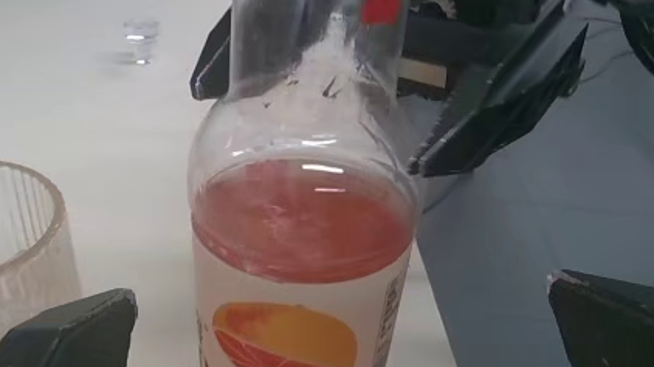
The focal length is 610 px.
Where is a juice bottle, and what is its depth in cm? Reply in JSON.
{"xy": [292, 333], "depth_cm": 16.1}
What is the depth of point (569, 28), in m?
0.166
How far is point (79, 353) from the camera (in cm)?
7.6
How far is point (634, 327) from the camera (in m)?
0.076
